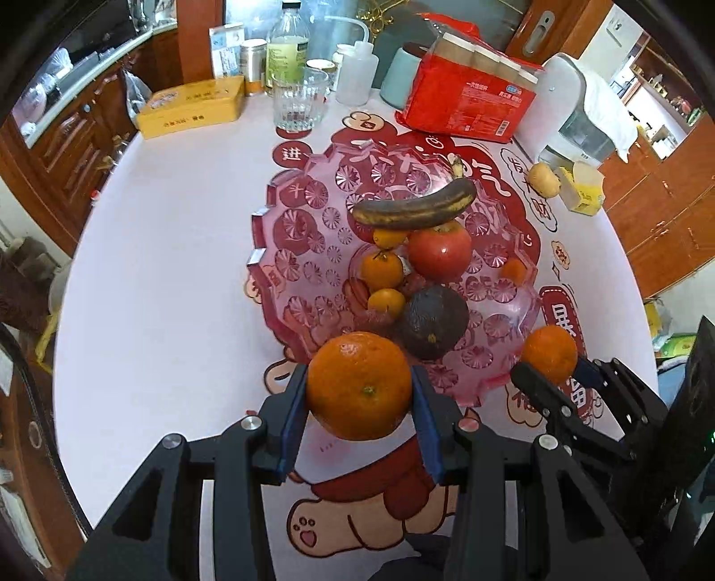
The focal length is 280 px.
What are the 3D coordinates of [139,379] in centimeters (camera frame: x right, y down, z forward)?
(-20.7, 7.3, 19.6)

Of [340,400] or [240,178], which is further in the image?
[240,178]

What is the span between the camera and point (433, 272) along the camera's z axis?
25.0 cm

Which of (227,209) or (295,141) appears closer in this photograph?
(227,209)

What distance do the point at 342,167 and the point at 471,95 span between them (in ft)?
0.998

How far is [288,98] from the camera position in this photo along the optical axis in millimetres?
302

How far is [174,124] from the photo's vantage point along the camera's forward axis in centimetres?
30.0

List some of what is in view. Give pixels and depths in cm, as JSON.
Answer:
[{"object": "pink tray", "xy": [286, 250], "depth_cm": 22.2}]

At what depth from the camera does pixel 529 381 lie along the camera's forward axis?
140mm

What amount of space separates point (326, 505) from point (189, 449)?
0.610ft

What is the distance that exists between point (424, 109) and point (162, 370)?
19.92 inches

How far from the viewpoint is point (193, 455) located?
0.211ft

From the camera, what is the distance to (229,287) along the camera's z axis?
248 mm

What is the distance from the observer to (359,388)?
95mm

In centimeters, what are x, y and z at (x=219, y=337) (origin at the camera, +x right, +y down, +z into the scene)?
(-12.5, 3.1, 22.9)

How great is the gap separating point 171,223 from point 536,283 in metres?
0.485

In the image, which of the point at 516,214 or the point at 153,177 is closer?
the point at 153,177

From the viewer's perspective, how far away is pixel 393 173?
0.928ft
